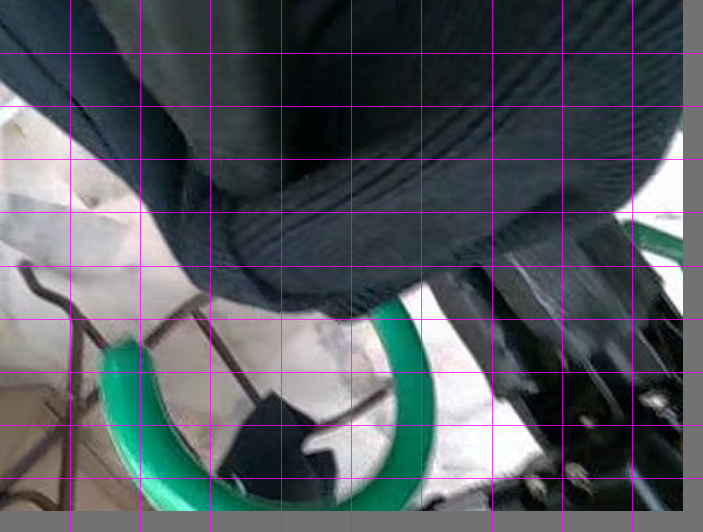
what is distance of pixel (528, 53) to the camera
0.08 m.
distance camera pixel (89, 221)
1.25 m.
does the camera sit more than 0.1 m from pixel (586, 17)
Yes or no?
No.
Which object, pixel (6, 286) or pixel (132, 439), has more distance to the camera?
Pixel (6, 286).
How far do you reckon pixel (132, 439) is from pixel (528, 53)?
0.07 m.
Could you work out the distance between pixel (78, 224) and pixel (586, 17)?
1.28 m.
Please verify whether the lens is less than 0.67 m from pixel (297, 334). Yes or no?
No.
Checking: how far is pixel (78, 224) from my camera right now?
1.26 m.
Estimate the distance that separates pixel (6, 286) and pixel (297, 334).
0.59 m.
